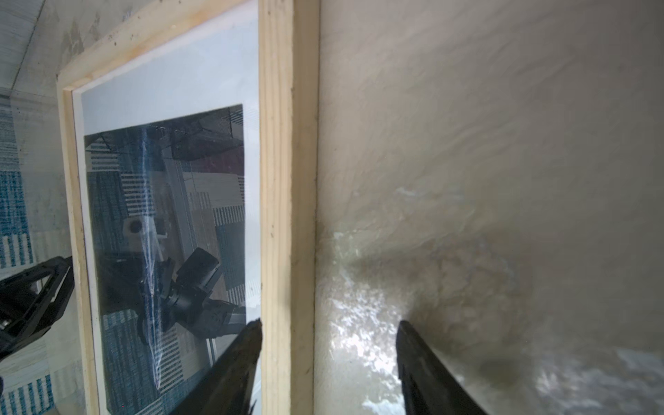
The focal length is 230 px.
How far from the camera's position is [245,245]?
138 mm

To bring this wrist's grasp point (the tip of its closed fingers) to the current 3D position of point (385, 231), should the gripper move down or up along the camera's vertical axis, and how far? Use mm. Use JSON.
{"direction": "up", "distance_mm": 39}

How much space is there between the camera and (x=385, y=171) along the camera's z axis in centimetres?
10.0

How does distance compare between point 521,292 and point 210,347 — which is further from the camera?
point 210,347

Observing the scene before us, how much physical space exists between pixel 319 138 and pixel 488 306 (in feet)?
0.312

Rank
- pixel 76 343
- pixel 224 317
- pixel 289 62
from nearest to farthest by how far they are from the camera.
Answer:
1. pixel 289 62
2. pixel 224 317
3. pixel 76 343

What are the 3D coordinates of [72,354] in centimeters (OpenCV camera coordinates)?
(-43.9, 24.0, 40.0)

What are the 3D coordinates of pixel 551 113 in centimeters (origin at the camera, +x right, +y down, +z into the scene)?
(6.9, -2.6, 7.3)

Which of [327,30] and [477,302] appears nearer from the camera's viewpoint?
[477,302]

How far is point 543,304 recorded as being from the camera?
0.077 meters

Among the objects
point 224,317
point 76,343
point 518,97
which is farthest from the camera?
point 76,343

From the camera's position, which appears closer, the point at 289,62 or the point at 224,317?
the point at 289,62

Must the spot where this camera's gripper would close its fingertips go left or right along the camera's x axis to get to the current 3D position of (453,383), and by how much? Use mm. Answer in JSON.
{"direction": "right", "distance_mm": 36}

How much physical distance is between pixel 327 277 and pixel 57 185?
49.7 cm

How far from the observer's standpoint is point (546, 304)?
77mm

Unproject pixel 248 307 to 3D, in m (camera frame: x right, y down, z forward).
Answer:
(-0.048, 0.058, 0.141)

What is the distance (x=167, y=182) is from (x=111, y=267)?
14.3 centimetres

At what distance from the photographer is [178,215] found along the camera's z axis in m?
0.169

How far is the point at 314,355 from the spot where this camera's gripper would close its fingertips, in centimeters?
4.4

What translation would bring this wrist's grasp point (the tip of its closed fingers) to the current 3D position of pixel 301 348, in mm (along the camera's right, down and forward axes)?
(-13, 19, 27)

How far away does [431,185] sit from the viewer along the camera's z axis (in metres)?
0.092

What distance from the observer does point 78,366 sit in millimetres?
390

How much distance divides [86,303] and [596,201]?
0.443 meters

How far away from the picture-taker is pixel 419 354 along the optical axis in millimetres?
75

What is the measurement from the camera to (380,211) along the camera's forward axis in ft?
0.336

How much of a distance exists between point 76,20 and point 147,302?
1.030ft

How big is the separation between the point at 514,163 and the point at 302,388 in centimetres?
13.8
